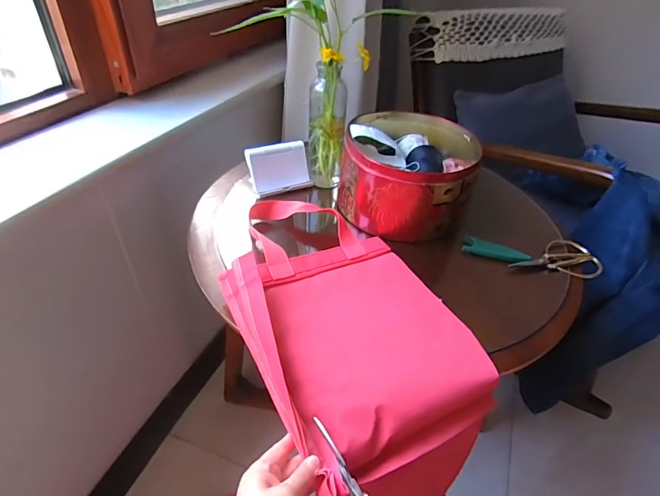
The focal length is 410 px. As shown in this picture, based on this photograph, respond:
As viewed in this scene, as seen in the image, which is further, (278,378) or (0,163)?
(0,163)

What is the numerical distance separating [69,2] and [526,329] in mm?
796

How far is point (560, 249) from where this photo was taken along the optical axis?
609 mm

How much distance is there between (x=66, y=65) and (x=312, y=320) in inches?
23.53

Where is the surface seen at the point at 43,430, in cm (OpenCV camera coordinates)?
(-50.3, 32.3, 75.6)

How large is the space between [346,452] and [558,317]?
12.74 inches

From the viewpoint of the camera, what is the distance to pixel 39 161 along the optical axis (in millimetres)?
656

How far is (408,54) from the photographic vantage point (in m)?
1.07

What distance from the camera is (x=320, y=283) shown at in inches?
20.50

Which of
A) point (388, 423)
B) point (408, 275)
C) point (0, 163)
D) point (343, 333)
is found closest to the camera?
point (388, 423)

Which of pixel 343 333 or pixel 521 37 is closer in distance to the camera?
pixel 343 333

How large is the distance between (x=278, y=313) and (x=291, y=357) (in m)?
0.06

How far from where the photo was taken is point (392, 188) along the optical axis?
0.55m

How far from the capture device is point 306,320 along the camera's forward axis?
18.53 inches

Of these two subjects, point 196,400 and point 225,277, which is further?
point 196,400

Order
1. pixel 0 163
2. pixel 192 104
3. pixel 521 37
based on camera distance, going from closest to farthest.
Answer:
1. pixel 0 163
2. pixel 192 104
3. pixel 521 37

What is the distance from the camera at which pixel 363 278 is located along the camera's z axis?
0.53 metres

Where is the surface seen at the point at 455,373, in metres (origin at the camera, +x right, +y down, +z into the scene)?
(0.137, 0.136, 0.435)

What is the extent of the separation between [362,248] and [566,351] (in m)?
0.61

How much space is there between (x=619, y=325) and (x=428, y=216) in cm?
54.2

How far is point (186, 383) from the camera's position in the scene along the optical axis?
0.98 m

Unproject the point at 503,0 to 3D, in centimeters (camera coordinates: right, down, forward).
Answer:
(68.3, -96.6, 161.0)

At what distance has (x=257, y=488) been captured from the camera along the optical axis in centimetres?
33.0
